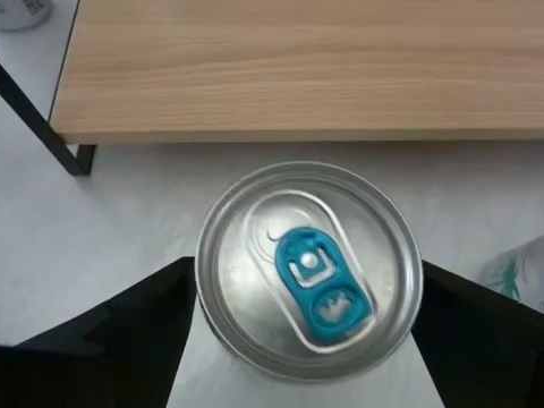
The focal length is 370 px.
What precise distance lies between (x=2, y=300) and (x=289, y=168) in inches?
8.01

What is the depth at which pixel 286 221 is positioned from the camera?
8.7 cm

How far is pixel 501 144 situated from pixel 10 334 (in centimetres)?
34.7

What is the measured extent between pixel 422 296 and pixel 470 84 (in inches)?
7.81

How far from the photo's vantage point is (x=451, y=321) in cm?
8.1

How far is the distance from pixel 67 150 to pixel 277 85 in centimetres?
12.8

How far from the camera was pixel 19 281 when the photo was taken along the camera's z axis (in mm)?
207

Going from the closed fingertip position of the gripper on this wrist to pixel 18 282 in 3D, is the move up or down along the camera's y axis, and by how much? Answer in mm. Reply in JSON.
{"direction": "down", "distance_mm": 26}

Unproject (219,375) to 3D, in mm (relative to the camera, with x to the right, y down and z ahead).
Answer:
(-29, 93, 196)

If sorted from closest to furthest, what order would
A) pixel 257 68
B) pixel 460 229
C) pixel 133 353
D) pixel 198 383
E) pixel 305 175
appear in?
1. pixel 133 353
2. pixel 305 175
3. pixel 198 383
4. pixel 257 68
5. pixel 460 229

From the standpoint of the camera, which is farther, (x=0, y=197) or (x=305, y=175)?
(x=0, y=197)

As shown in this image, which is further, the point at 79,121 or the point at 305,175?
the point at 79,121

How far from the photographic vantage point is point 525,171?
26.9cm

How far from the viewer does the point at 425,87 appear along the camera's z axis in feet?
0.742

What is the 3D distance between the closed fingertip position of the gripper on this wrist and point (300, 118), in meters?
0.120

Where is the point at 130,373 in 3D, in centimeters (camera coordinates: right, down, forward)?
(-2.5, 3.0, 6.5)

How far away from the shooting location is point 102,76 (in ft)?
0.689

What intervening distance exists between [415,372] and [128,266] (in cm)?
17.5

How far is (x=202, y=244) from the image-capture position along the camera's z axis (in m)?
0.085

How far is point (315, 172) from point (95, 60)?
187mm

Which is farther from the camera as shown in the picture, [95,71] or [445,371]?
[95,71]

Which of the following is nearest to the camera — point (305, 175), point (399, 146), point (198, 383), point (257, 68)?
point (305, 175)

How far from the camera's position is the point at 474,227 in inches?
9.69

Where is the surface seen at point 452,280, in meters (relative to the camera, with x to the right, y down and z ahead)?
(0.043, 0.018, 0.087)

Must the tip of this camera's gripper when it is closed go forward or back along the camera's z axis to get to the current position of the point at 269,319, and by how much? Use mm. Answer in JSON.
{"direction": "back", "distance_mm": 31}

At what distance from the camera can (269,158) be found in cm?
25.6

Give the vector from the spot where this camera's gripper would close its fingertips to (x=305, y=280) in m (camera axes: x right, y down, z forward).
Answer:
(0.000, -0.003, -0.029)
